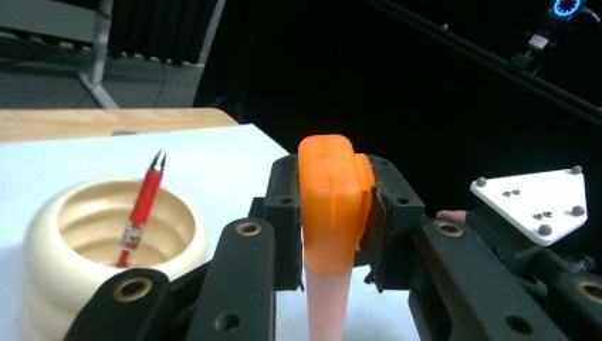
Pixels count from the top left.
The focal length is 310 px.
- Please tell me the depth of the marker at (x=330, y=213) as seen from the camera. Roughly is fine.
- 3 inches.
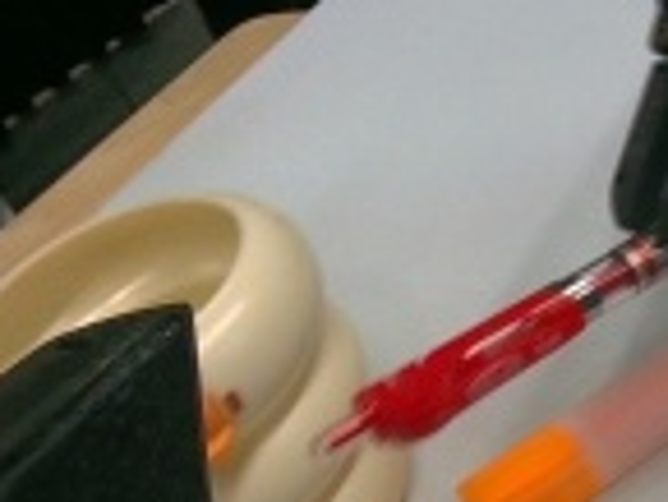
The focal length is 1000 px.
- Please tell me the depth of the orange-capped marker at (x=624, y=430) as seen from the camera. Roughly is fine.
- 11 inches.
